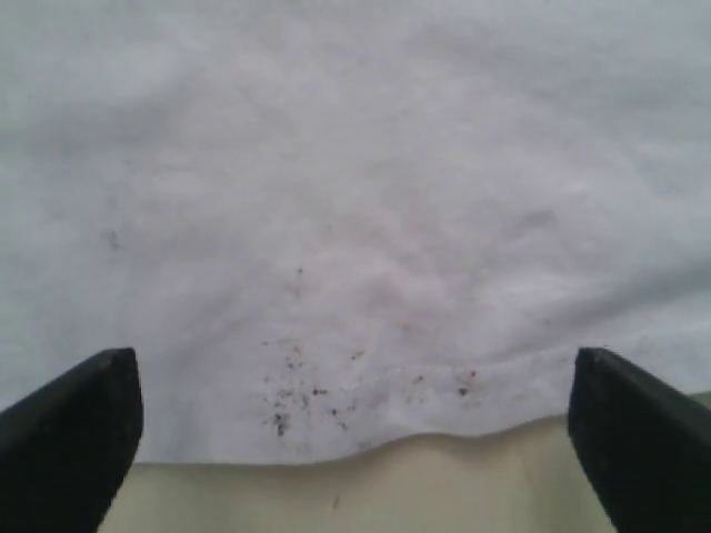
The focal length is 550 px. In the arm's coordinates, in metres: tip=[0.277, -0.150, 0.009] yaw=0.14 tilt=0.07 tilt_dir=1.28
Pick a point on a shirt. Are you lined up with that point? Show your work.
Shirt: pixel (356, 278)
Where the gripper would land: (357, 339)
Error right in the picture ~ 0.000 m
Error up in the picture ~ 0.017 m
Picture right, in the arm's axes = (cos(yaw), sin(yaw)) = (cos(0.14), sin(0.14)) = (0.990, 0.140)
Picture up, in the arm's axes = (-sin(yaw), cos(yaw)) = (-0.140, 0.990)
Move = error right * picture right + error up * picture up = 0.000 * (0.990, 0.140) + 0.017 * (-0.140, 0.990) = (-0.002, 0.017) m
Target = tip + move = (0.277, -0.150) + (-0.002, 0.017) = (0.275, -0.133) m
Length of the move = sqrt((-0.002)**2 + 0.017**2) = 0.017 m
Lined up (within 0.02 m)? 0.017 < 0.02, so yes
